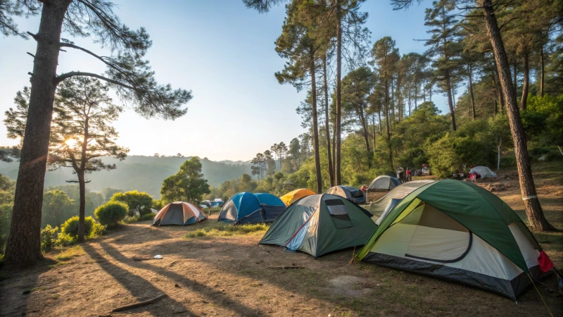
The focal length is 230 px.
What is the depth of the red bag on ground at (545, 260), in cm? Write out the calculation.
Edges: (539, 252), (552, 269)
Physical size: about 33.0 cm
Apparent size = sqrt((552 - 539)^2 + (269 - 252)^2) = 21 px
Depth = focal length * physical size / apparent size = 230 * 33.0 / 21 = 361.4 cm
